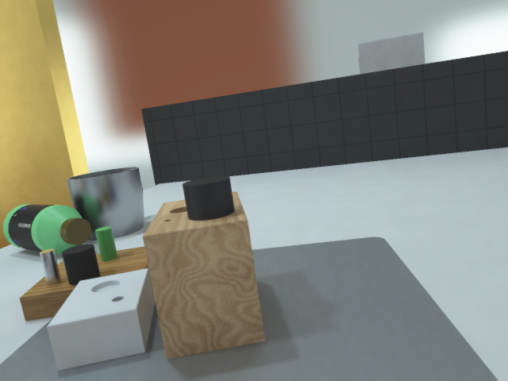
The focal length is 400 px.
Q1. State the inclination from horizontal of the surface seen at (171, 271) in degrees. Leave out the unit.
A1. 90

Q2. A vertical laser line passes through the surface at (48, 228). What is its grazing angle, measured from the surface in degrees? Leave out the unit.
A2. 17

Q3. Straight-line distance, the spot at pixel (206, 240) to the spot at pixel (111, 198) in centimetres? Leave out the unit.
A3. 32.3

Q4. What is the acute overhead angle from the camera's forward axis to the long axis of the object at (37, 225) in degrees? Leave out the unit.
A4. 53

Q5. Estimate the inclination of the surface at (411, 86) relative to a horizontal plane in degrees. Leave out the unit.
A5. 90

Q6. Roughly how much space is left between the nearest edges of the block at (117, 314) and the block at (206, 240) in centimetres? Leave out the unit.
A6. 1.4

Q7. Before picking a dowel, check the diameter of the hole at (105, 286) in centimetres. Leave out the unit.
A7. 1.9

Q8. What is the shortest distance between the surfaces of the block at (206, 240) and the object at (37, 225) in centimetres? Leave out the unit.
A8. 19.1

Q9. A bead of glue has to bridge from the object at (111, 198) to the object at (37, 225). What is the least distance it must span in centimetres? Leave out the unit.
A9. 0.8

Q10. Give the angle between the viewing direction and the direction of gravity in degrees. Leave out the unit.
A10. 80

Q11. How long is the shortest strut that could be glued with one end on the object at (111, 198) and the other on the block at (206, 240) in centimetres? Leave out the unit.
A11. 22.5

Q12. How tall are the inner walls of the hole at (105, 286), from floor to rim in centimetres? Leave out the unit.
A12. 0.3

